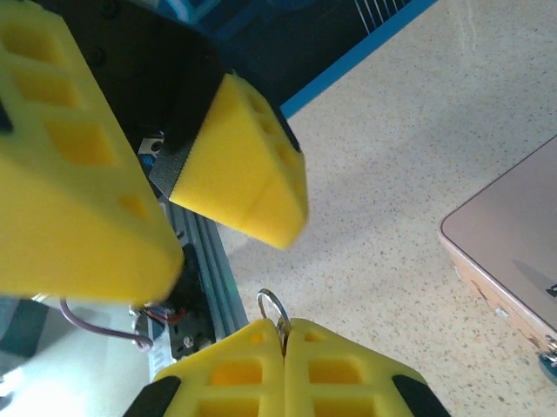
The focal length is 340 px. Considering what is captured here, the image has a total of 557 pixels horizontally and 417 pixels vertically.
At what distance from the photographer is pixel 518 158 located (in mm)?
382

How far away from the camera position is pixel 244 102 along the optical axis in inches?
4.68

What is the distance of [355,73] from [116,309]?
637mm

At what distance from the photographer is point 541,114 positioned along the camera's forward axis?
398 mm

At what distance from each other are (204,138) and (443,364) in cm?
30.1

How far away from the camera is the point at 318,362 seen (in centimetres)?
7.2

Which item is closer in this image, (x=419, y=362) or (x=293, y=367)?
(x=293, y=367)

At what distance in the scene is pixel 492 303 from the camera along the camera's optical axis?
29.6cm

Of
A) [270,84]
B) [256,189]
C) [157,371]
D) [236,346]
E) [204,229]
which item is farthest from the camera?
[270,84]

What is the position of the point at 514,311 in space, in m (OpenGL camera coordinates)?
(0.174, -0.074, -0.250)

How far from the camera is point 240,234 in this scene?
22.08 inches

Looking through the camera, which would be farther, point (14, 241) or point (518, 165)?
point (518, 165)

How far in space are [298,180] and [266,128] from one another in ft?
0.079

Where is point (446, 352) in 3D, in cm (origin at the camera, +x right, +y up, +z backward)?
(15.3, -13.0, -31.1)

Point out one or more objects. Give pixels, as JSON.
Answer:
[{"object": "ring", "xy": [272, 307]}]

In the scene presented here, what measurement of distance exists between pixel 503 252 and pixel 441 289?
0.104 m

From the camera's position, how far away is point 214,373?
2.73 inches

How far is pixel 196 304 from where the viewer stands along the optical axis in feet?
1.664
